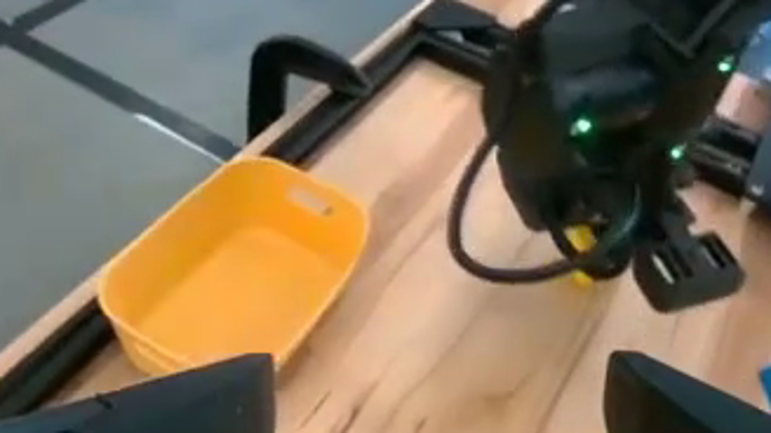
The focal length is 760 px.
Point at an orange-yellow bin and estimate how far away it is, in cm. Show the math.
Position in the image: (219, 285)
Edge pixels: (141, 369), (325, 184)
Size in the image = √((325 − 141)² + (369 − 184)²) = 261 px
Real size ≈ 16.3 cm
Distance = focal length × real size / size in the image = 760 × 16.3 / 261 = 47.5 cm
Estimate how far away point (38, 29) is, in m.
2.076
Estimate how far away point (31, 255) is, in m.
1.555
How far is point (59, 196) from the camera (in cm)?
167.5
